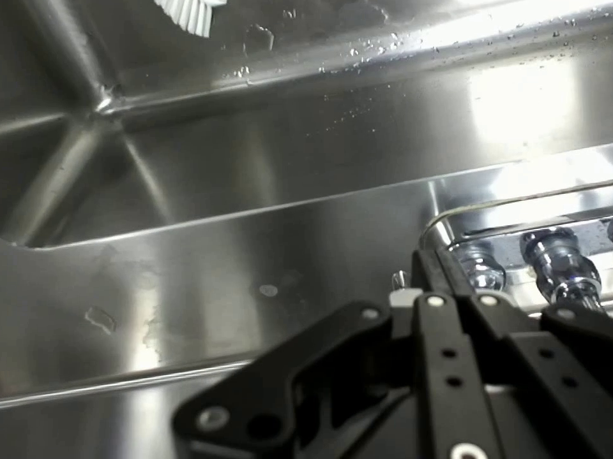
How far into the scene is the spot at [265, 150], counting from the camera? Answer in a sentence.
Relative to the camera, the spot at [265, 150] sits at a depth of 12.3 in.
What depth does the camera see the spot at [94, 62] at? Answer in a sentence.
Measured from the camera, the spot at [94, 62] is 14.6 in away.
Tell me the distance between the spot at [265, 150] and the spot at [22, 314]. Answer in a sentence.
distance from the spot at [265, 150] to the spot at [22, 314] is roughly 7.5 in
What depth would a depth sensor at the camera report for the spot at [82, 408]? Answer in a sentence.
In camera coordinates, the spot at [82, 408] has a depth of 15.6 in.
Is the camera more than 27 in away from the spot at [22, 314]?
no
Is the spot at [69, 71] more distant from the camera than 30 in?
no
Estimate the camera's range to the spot at [299, 125]. Answer in a sentence.
The spot at [299, 125] appears at a camera distance of 12.9 in.
how far away is the spot at [200, 370] from the camera in this shot
Answer in a sentence.
In camera coordinates, the spot at [200, 370] has a depth of 14.3 in.
